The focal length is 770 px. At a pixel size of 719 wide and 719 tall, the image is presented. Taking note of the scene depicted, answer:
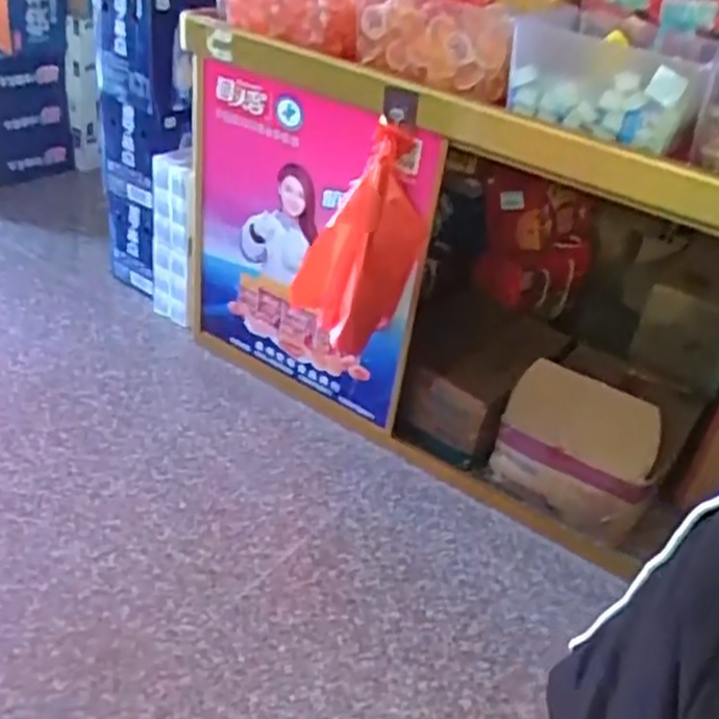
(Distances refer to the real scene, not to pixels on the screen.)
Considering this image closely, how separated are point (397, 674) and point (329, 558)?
0.258m

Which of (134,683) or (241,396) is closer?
(134,683)

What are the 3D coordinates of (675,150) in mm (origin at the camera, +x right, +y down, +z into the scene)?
(506, -334, 1229)

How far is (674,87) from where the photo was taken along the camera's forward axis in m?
1.139

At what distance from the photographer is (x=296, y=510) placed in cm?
145.5

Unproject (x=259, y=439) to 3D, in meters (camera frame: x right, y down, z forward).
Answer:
(-0.210, 0.168, 1.621)

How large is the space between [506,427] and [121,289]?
3.870 feet

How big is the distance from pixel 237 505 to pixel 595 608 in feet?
2.229

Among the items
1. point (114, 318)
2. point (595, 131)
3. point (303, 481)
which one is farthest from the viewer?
point (114, 318)

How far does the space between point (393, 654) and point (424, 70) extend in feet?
3.355

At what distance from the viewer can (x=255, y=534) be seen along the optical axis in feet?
4.541

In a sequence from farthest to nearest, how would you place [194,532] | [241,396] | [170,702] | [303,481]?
[241,396]
[303,481]
[194,532]
[170,702]

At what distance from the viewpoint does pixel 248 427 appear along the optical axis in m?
1.647

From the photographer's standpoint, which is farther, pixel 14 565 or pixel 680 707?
pixel 14 565

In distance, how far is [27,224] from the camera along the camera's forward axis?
7.870 ft

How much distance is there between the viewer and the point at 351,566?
1356mm

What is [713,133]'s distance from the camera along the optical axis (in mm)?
1157

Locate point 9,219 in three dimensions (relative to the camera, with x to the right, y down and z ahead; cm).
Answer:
(-107.2, -43.0, 235.7)

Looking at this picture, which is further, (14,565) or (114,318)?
(114,318)

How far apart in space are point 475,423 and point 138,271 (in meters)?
1.083

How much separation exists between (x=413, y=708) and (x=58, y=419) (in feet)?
3.037

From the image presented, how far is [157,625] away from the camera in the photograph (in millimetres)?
1195

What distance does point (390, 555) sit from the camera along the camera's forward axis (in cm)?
139.5
